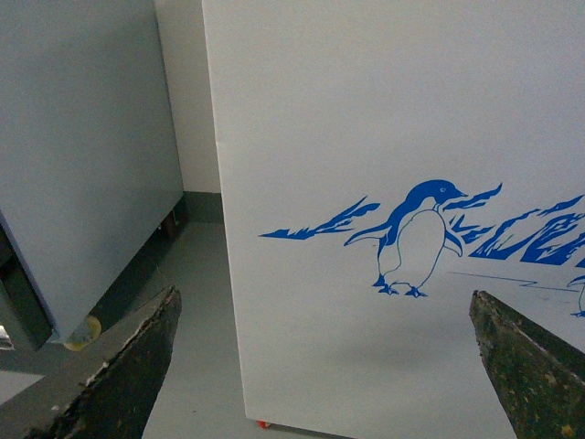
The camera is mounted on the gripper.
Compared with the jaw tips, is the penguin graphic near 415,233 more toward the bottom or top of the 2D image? top
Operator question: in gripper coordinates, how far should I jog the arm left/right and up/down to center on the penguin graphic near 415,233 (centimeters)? 10.4 centimeters right and 10.4 centimeters down
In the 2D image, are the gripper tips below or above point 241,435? above
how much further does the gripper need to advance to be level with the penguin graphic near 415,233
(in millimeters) 207 millimeters
